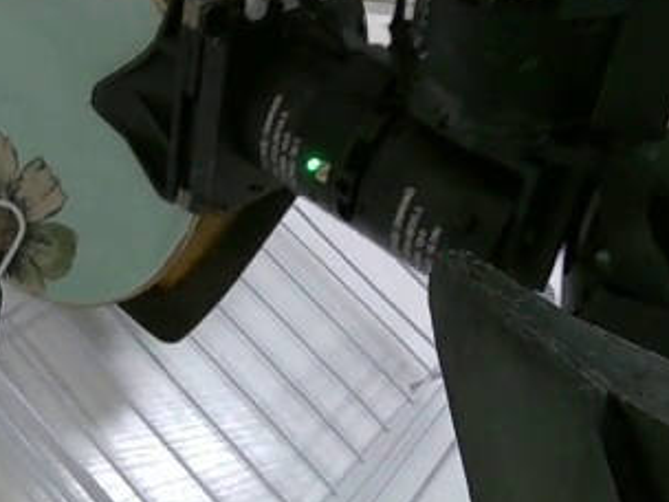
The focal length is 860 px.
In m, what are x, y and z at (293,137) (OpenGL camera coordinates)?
(-0.014, 0.038, -0.284)

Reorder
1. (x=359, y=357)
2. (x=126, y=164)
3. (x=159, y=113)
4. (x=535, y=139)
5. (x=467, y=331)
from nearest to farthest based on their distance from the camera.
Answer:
(x=467, y=331) < (x=535, y=139) < (x=159, y=113) < (x=126, y=164) < (x=359, y=357)

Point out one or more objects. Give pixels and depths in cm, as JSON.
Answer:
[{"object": "mint green plate", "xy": [7, 73], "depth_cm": 38.4}]

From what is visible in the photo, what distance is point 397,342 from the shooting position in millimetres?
615

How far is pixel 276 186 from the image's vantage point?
0.337m

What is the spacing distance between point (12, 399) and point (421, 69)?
0.314 m

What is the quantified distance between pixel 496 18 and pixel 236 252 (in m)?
0.251

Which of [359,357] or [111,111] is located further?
[359,357]

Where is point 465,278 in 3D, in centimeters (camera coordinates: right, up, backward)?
(1.9, -0.4, -13.3)

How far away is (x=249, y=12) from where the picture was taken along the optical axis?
281 mm

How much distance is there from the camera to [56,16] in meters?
0.359

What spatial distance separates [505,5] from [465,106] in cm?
3.2

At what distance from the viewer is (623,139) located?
9.54 inches

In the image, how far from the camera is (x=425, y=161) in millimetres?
263

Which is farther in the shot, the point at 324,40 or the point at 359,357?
the point at 359,357

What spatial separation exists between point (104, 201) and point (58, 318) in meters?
0.132

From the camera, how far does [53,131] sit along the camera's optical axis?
0.386 meters

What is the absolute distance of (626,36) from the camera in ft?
0.723
